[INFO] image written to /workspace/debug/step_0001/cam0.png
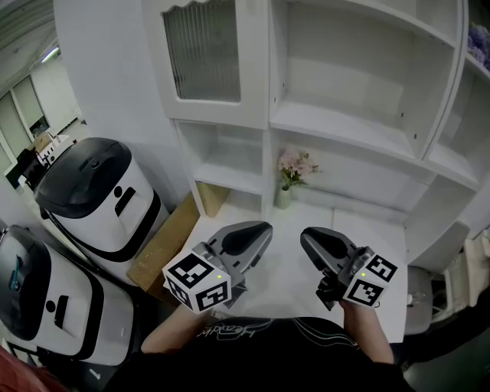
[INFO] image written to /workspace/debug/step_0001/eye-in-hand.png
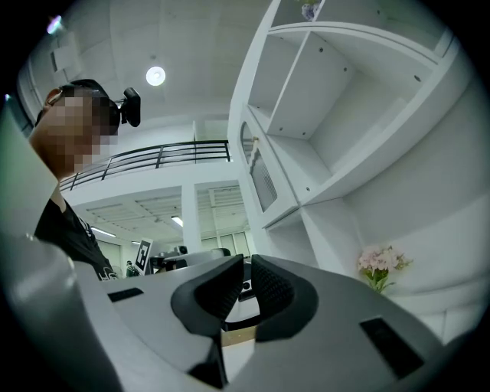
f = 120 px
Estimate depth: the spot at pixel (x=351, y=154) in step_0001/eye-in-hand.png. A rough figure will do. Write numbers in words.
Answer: Thirty-three centimetres
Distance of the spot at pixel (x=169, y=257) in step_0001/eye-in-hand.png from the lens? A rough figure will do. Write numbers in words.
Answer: Sixteen centimetres
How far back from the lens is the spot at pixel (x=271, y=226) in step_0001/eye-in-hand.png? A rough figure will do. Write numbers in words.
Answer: Fifty-one centimetres
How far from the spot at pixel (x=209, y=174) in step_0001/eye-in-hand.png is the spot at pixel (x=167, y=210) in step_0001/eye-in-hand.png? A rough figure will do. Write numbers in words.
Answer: Two hundred one centimetres
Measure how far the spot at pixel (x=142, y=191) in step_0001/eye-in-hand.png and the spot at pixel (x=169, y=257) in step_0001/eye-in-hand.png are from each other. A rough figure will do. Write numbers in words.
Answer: Two hundred thirty-seven centimetres
